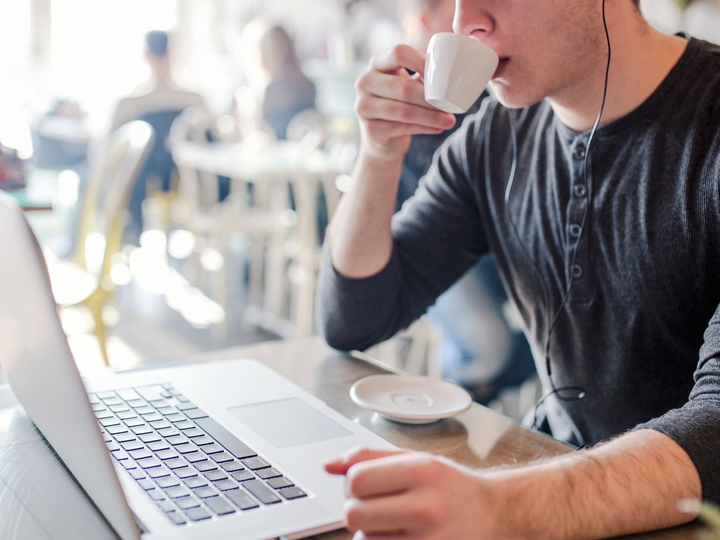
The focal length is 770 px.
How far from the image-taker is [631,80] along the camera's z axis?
1.02m

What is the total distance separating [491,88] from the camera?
3.64 feet

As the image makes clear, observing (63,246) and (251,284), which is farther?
(251,284)

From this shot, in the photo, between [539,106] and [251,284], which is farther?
[251,284]

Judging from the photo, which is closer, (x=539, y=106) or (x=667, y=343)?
(x=667, y=343)

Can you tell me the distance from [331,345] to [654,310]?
434 millimetres

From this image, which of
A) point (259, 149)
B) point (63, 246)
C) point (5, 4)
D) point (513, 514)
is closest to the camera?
point (513, 514)

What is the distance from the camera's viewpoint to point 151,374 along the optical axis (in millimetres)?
904

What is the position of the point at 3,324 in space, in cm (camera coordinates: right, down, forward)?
(-32, 5, 69)

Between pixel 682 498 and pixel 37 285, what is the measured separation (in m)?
0.51

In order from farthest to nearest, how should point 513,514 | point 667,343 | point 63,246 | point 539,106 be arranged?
point 63,246
point 539,106
point 667,343
point 513,514

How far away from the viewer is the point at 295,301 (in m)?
3.68

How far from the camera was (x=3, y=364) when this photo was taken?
2.63 ft

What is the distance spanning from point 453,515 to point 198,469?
0.80 feet

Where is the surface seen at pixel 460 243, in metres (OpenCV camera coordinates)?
(0.16, -0.04, 1.25)

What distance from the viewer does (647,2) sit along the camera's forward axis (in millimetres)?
3961

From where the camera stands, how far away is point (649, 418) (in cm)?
105

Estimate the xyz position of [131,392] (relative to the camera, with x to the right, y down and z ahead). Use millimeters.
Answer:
(-248, 134, 843)

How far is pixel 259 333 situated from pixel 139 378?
2.62 metres

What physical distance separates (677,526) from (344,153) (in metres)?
2.94

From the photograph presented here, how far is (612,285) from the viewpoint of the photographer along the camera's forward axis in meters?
1.02

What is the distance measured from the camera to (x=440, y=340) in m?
2.14

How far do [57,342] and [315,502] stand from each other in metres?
0.24
